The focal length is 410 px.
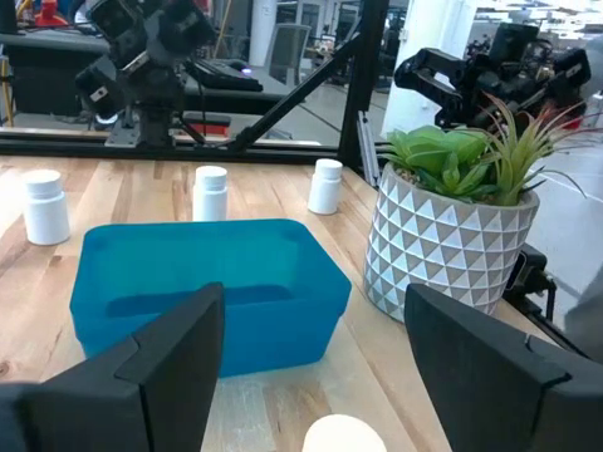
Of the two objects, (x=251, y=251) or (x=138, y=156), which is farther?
(x=138, y=156)

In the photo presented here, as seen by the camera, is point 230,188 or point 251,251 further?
point 230,188

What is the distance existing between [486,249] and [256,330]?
22.3 cm

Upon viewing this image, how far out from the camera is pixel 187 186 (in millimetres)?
786

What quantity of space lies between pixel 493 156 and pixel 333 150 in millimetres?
724

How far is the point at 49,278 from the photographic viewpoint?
45.0 centimetres

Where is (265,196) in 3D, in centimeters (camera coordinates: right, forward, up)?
(-7.1, 78.9, 5.7)

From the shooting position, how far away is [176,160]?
0.92 metres

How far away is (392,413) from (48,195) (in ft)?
1.51

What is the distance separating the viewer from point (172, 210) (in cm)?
68.9

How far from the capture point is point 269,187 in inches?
32.74

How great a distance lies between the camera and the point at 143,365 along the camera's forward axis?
0.06m

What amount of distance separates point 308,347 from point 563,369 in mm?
308

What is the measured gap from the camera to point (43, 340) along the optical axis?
37.2 centimetres

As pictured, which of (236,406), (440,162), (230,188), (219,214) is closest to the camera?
(236,406)

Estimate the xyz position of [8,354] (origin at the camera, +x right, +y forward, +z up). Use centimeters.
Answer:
(-26.7, 35.1, -11.7)

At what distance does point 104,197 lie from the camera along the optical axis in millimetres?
693

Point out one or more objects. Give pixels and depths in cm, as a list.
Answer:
- white triangle-patterned pot [451,245]: 38.5 cm
